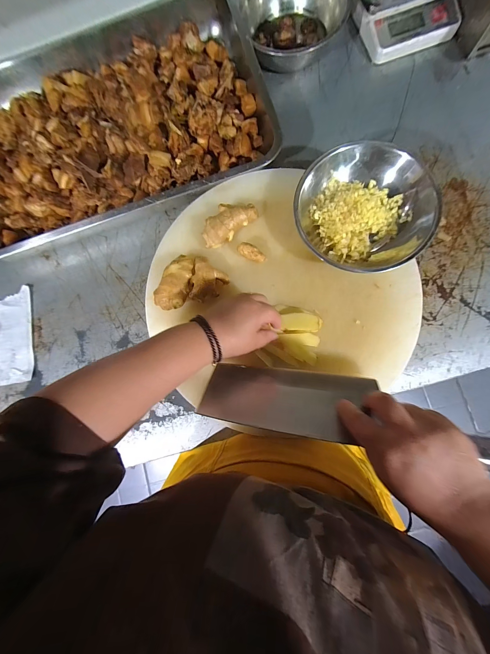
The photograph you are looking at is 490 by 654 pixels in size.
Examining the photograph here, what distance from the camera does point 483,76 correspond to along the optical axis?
45.4 cm

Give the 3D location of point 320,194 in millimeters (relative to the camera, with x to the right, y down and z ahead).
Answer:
(118, -205, 390)

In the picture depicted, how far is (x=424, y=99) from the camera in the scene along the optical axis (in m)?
0.46

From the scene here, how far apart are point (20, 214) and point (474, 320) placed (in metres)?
0.83

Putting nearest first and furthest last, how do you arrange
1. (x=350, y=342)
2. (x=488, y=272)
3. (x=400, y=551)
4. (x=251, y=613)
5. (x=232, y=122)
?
(x=251, y=613) < (x=400, y=551) < (x=350, y=342) < (x=488, y=272) < (x=232, y=122)

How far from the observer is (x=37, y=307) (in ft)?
1.59

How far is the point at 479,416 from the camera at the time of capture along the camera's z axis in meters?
1.08

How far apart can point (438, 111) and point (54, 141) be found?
699 mm

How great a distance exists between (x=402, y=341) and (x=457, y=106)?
1.478 ft

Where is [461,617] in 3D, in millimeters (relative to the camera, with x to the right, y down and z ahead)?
(129, 173, 150)

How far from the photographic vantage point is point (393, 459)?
0.21m

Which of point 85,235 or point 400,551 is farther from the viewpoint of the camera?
point 85,235

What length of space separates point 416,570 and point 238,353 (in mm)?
221

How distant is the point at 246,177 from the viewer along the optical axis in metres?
0.42

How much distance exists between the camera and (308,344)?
0.37 meters

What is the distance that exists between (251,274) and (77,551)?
13.88 inches

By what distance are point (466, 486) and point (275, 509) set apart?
147 millimetres

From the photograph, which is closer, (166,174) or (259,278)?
(259,278)

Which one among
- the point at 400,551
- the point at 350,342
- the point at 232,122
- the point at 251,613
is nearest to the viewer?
the point at 251,613

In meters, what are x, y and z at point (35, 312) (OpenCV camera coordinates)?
(-0.401, -0.028, 0.482)

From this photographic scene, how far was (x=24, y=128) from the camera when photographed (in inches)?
19.47

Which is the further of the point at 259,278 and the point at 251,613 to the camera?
the point at 259,278

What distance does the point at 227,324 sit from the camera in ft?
0.94
